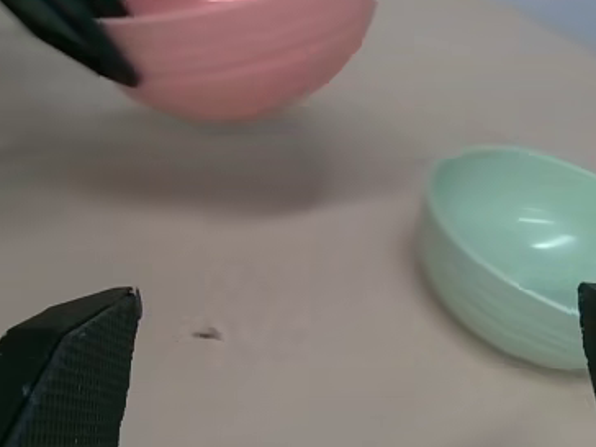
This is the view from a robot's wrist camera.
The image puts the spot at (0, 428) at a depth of six centimetres.
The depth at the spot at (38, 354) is seven centimetres.
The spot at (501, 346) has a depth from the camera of twenty-seven centimetres.
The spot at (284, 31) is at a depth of twenty-six centimetres.
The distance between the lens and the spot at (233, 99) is twenty-nine centimetres.
